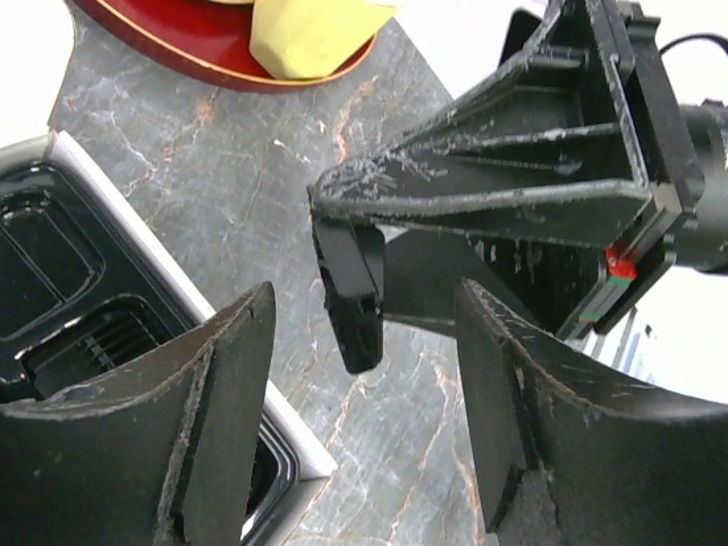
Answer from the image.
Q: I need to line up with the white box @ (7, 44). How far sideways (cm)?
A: left 15.0 cm
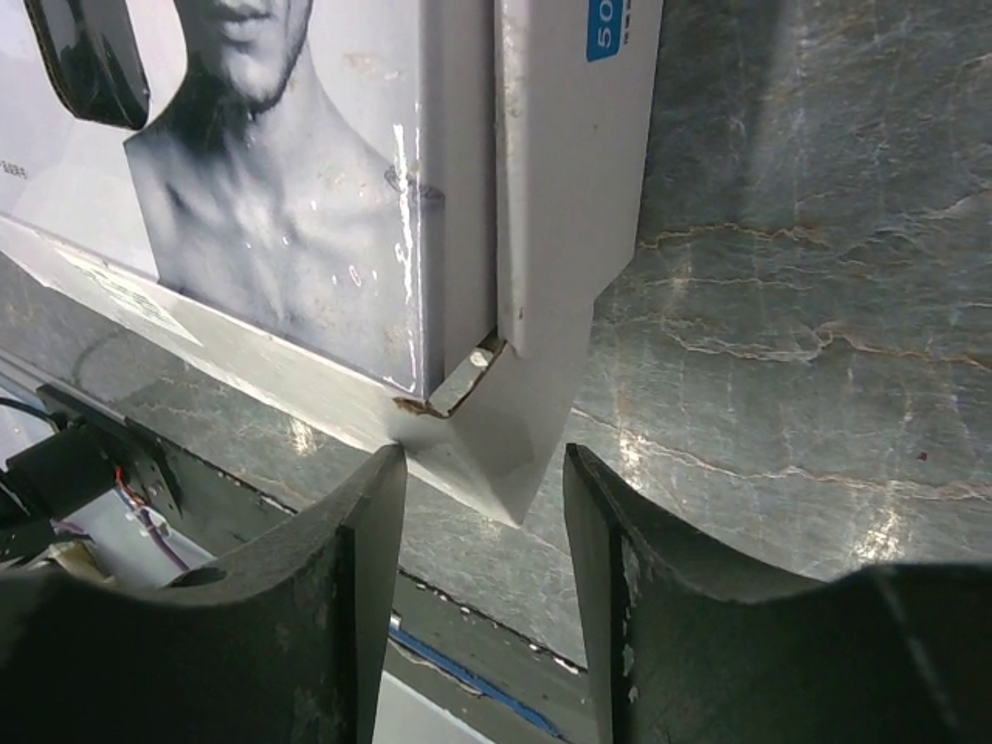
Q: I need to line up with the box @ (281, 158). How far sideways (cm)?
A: left 3.5 cm
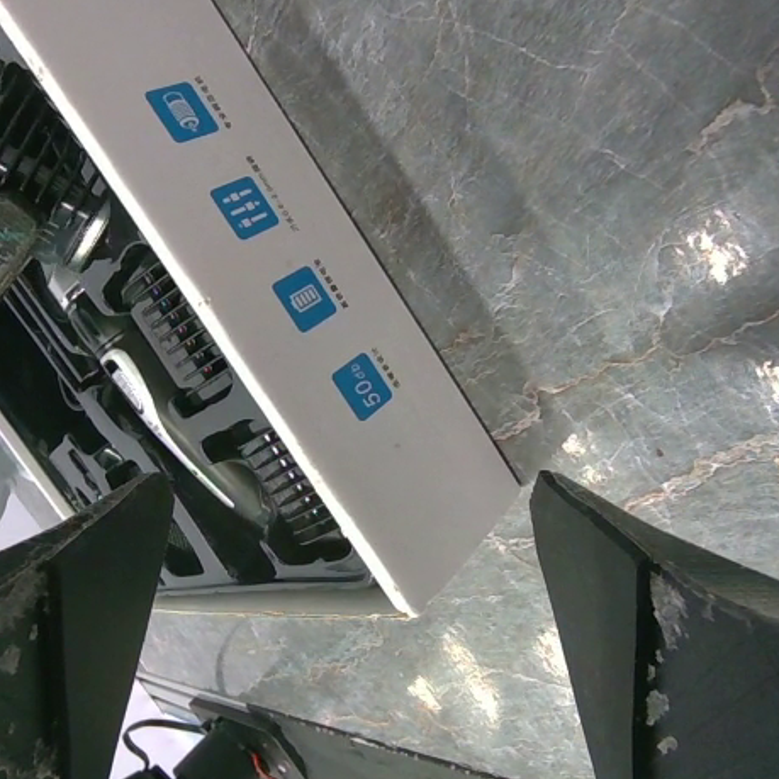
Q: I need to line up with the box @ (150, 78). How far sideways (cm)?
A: left 5.2 cm
